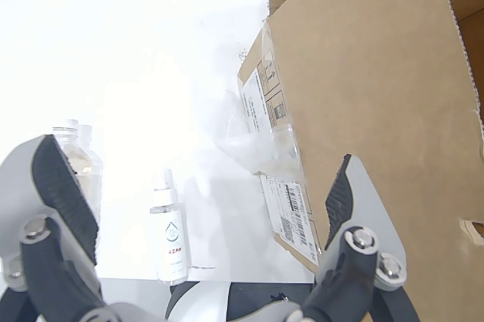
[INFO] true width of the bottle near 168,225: 4 centimetres.
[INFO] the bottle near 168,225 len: 14 centimetres.
